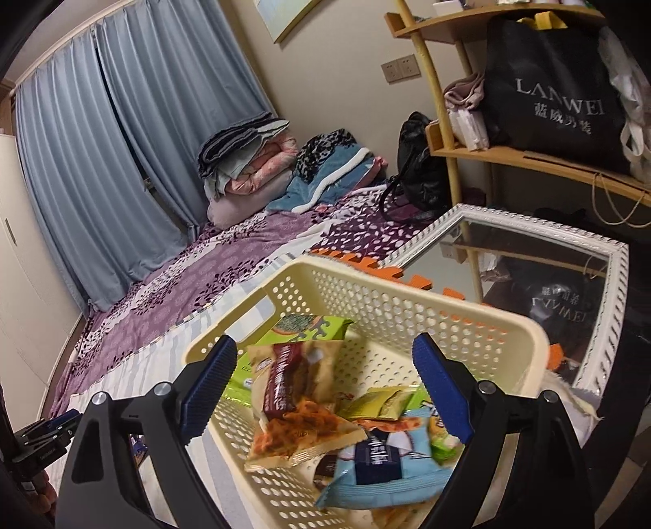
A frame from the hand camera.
For this photo, is the basket @ (405, 310) or the spot at (508, 274) closer to the camera?
the basket @ (405, 310)
Does the camera see the spot at (448, 273) at a greater distance than the spot at (333, 227)? (Y/N)
N
How far into the scene is the spot at (168, 82), counting from the camera?
1057 mm
Camera-to-spot at (177, 93) range?
1147 mm
